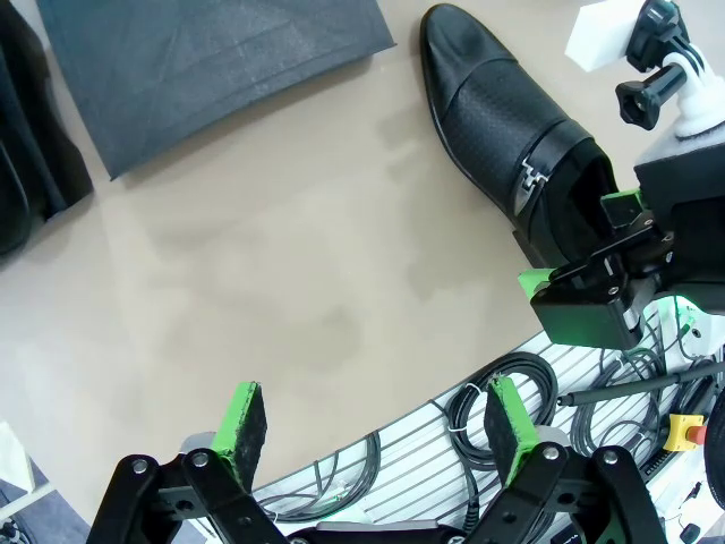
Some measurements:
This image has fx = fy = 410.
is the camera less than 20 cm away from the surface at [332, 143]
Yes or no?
no
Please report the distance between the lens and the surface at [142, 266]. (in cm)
roughly 30 cm
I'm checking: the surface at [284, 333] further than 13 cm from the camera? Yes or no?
yes
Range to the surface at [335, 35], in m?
roughly 0.24 m
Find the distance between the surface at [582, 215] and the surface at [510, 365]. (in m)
roughly 0.31 m
